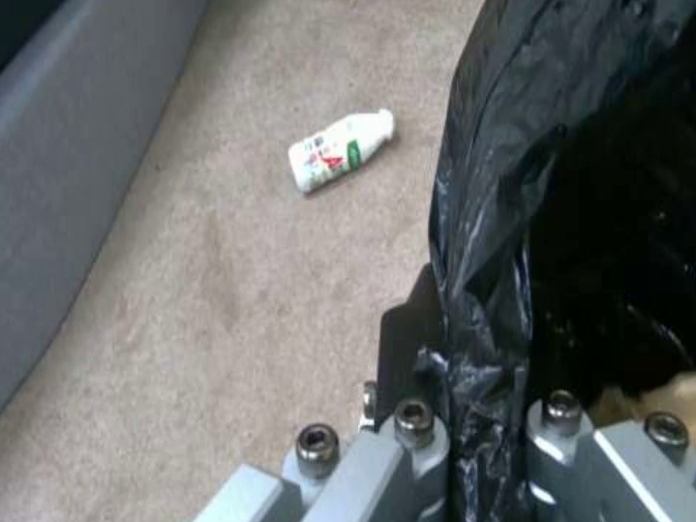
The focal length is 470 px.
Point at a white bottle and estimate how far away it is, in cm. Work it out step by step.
Position in the image: (336, 149)
Edges: (293, 172), (393, 121)
Size in pixels = sqrt((393 - 293)**2 + (172 - 121)**2) = 112 px
True size ~ 14.5 cm
Depth = focal length * true size / size in pixels = 470 * 14.5 / 112 = 60.8 cm
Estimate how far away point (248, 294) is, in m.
0.591
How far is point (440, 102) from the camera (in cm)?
69.9
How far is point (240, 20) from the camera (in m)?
0.890
